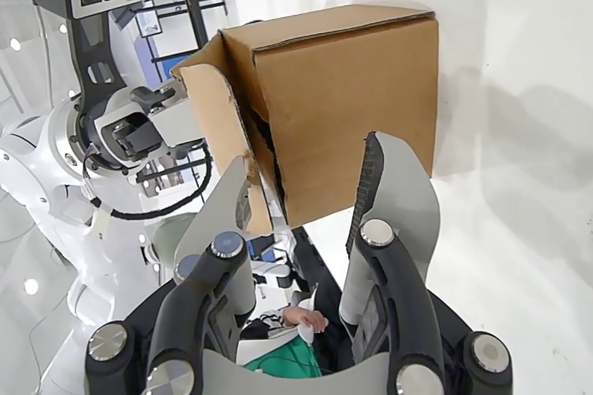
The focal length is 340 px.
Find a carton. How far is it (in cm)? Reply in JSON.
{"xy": [292, 93], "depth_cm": 12.6}
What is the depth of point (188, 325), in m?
0.065
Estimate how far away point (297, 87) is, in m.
0.125
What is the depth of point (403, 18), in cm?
13.8
